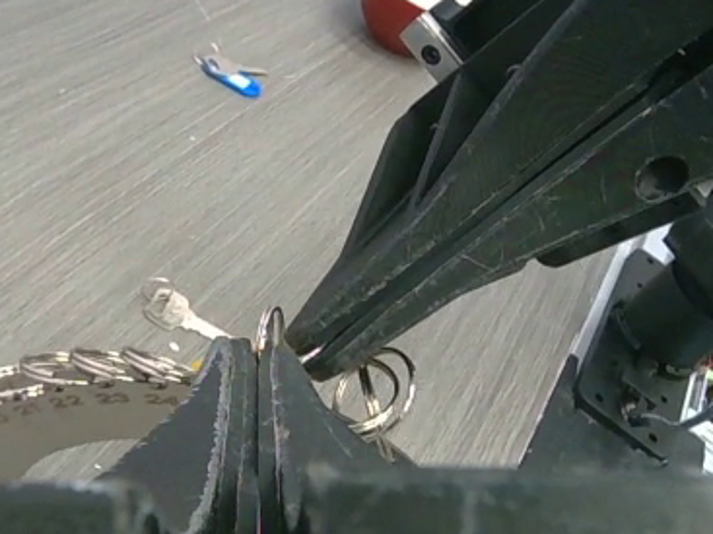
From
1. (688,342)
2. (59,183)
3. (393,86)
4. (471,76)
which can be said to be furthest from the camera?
(393,86)

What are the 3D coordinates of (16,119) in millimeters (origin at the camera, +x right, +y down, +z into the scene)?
(-209, -91, 449)

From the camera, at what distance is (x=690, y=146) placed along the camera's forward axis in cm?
15.0

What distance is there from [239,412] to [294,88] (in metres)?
0.522

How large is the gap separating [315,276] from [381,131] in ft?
0.602

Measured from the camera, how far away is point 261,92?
1.890 feet

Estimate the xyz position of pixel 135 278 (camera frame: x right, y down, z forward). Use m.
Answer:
(-0.123, 0.006, 0.412)

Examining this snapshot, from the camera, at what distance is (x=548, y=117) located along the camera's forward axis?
0.501 ft

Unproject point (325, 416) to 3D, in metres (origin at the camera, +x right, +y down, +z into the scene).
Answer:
(-0.004, 0.020, 0.102)

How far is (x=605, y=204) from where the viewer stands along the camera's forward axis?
156 mm

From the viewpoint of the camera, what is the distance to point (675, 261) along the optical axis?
52.7 cm

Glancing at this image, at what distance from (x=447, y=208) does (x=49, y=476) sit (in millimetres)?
248

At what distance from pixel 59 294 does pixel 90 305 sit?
1.7 cm

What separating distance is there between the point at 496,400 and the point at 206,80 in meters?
0.305

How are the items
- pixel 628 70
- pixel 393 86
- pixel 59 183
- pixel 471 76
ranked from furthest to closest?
1. pixel 393 86
2. pixel 59 183
3. pixel 471 76
4. pixel 628 70

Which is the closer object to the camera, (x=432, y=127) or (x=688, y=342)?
(x=432, y=127)

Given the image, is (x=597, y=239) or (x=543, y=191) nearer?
(x=543, y=191)

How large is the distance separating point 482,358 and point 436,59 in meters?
0.312

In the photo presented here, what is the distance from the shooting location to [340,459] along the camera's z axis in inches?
3.44

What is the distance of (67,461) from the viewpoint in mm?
331

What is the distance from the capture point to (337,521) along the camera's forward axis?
0.034 m

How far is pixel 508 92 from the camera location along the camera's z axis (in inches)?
6.04

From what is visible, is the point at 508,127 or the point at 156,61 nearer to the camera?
the point at 508,127
